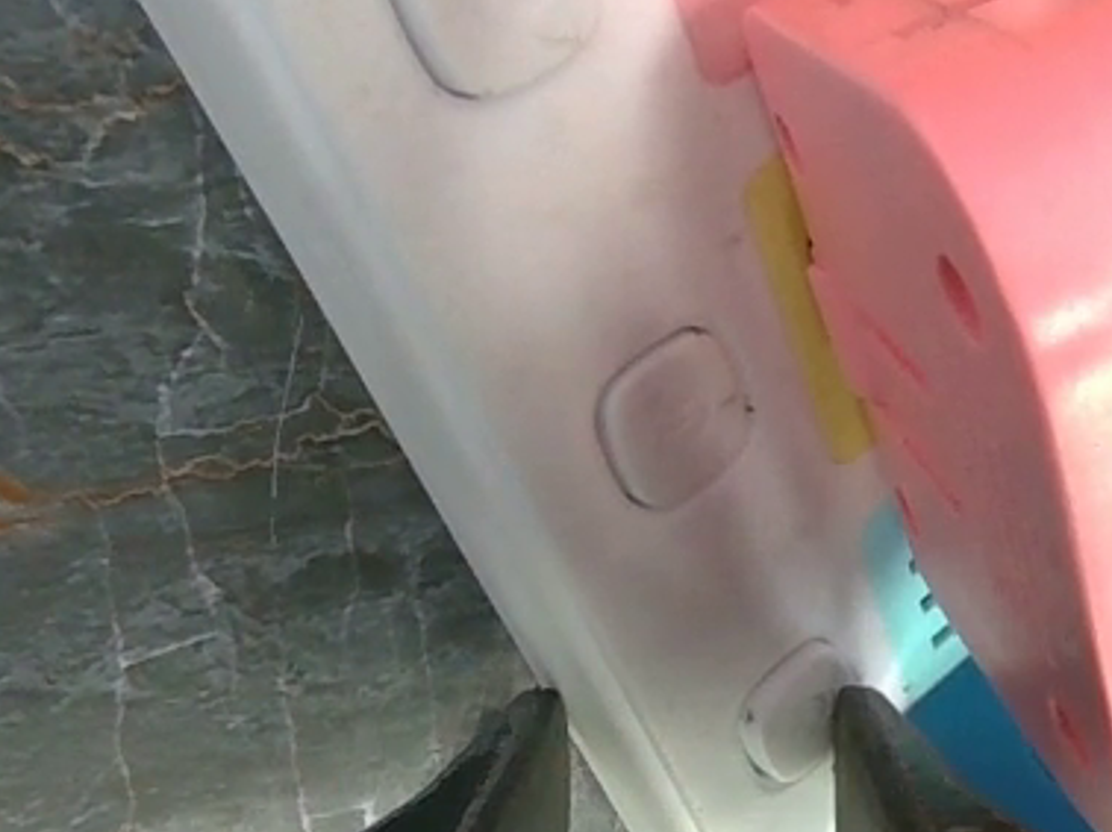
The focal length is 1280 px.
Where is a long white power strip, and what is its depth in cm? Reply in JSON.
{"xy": [410, 7], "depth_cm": 9.5}
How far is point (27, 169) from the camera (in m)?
0.107
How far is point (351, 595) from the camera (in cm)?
14.0
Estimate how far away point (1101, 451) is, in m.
0.076
